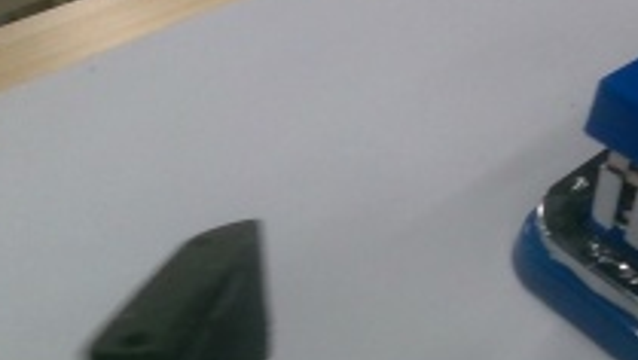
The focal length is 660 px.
Prompt: Which is nearer to us in this shot, pixel x=575, y=80 or pixel x=584, y=321?
Response: In the comparison between pixel x=575, y=80 and pixel x=584, y=321, the closer to the camera is pixel x=584, y=321.

Prompt: Is distance camera to pixel x=10, y=132 smaller than 7 in? Return a boolean.
Response: False

Prompt: What's the depth to pixel x=77, y=38? (Unit: inches)
Response: From the lens, pixel x=77, y=38 is about 12.9 in away.

Prompt: From where this photo was taken, how far away is pixel x=245, y=10? (Unit: inches)
Response: Looking through the camera, pixel x=245, y=10 is about 10.9 in away.

Prompt: Quick one: depth of pixel x=257, y=22? (Unit: inches)
Response: In this image, the depth of pixel x=257, y=22 is roughly 10.6 in.

